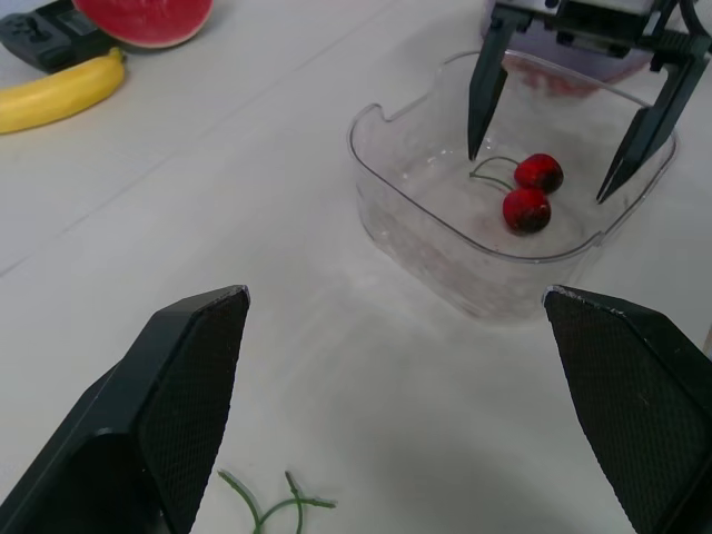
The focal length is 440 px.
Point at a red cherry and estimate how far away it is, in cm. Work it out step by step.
Position in the image: (540, 171)
Endpoints: (517, 166), (562, 178)
Size in the image = sqrt((562 - 517)**2 + (178 - 166)**2) = 47 px
Actual size ~ 3.2 cm
Depth = focal length * actual size / size in the image = 440 * 3.2 / 47 = 30.0 cm
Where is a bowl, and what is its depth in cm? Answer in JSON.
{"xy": [421, 150], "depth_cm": 33.3}
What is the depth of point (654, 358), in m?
0.066
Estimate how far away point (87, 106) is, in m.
0.407
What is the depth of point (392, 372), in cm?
24.0
